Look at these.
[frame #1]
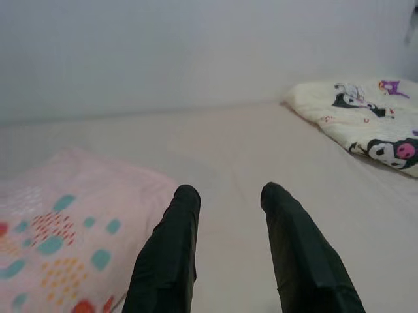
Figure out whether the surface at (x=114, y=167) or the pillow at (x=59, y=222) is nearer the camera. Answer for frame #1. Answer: The pillow at (x=59, y=222).
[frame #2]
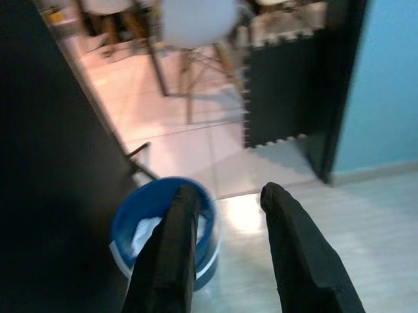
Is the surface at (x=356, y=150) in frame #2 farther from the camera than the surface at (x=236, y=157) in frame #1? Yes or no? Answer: Yes.
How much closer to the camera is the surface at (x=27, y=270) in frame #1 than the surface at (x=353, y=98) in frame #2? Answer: 44.3 cm.
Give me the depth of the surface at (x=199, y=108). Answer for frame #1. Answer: 99.9 cm.
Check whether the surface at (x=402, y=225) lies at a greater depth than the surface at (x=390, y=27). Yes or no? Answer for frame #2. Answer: Yes.
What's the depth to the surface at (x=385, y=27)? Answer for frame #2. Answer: 62.3 cm.
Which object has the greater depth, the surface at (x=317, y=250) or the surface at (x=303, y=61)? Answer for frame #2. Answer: The surface at (x=303, y=61).
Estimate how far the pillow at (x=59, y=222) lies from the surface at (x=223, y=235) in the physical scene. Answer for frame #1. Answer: 30.4 cm.
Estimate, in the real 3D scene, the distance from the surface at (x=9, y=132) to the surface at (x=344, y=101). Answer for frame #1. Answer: 114.9 cm.
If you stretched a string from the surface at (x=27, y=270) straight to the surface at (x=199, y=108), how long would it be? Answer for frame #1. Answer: 76.5 cm.
